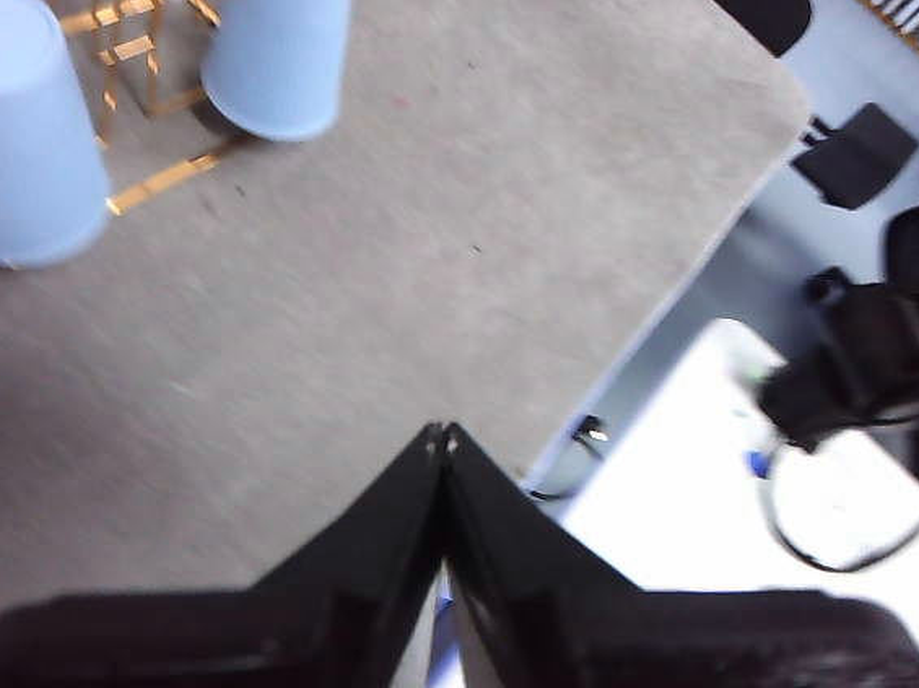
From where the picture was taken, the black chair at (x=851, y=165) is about 1.452 meters away.
